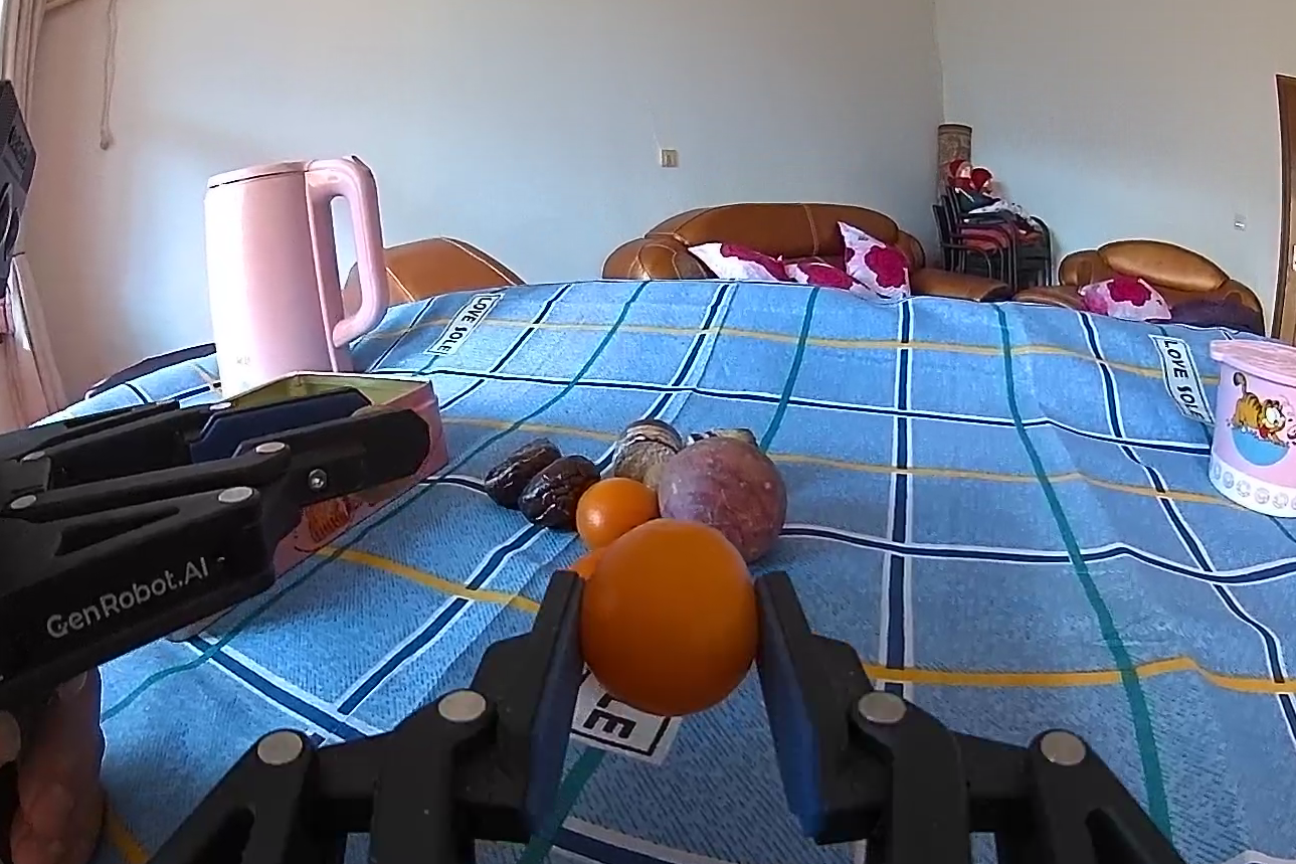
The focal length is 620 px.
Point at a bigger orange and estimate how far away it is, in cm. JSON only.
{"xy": [666, 610], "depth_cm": 10.2}
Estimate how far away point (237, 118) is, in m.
1.705
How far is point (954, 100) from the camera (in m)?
3.811
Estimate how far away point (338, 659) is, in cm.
18.0
